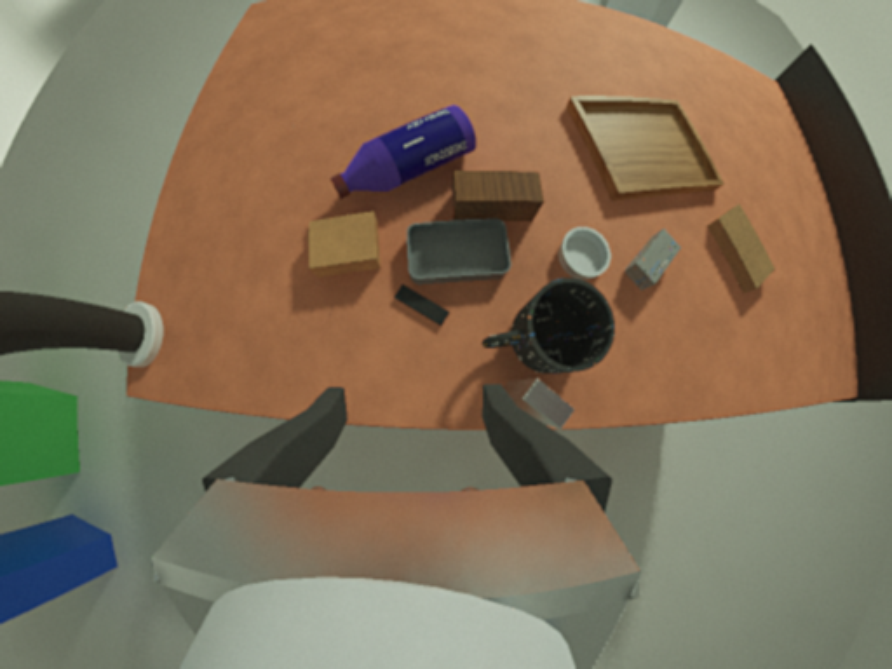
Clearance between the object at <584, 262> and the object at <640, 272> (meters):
0.03
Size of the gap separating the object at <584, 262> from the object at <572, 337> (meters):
0.03
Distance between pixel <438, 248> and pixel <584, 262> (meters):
0.18
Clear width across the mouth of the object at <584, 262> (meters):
0.06
